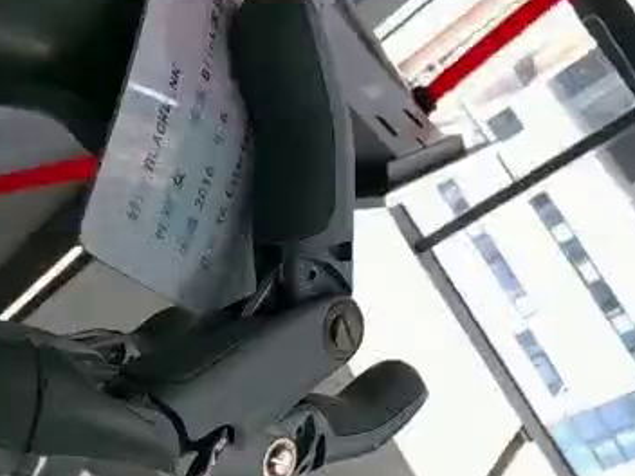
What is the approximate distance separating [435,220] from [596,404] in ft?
3.841

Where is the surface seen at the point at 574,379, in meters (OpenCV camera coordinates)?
(1.242, 0.681, 3.889)

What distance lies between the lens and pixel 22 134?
111.36 inches

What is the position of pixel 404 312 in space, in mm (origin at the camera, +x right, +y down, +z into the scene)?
(395, 336, 3621)

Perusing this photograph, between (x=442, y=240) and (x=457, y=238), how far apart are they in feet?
0.263

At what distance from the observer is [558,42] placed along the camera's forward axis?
11.754 ft

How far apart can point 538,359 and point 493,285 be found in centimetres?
42.0

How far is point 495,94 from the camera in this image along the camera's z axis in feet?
12.402

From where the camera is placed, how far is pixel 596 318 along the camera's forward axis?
3.778 meters

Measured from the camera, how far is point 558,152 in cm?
367.8

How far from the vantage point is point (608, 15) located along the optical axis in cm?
329.6

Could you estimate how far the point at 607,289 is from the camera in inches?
146.65

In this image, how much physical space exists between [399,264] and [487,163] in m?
0.662

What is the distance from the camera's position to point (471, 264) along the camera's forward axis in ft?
13.163
